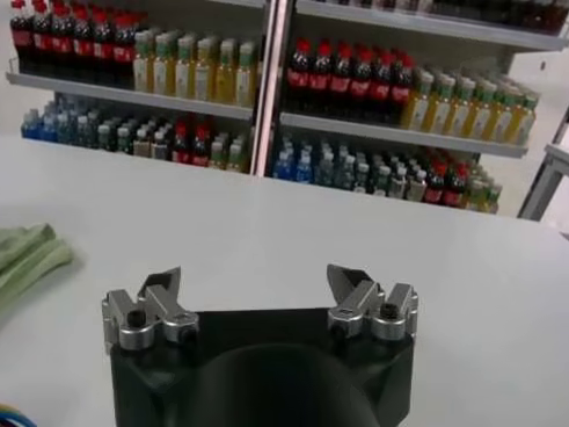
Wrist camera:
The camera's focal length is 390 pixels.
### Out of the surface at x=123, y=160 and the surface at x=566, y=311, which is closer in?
the surface at x=566, y=311

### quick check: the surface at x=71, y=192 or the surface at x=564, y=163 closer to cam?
the surface at x=71, y=192

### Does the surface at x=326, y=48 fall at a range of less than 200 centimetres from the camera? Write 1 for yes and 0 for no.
1

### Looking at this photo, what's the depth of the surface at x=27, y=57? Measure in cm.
131.8 centimetres

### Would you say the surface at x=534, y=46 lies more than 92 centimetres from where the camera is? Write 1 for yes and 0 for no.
1

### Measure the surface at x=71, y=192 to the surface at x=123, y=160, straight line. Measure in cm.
12.4 centimetres

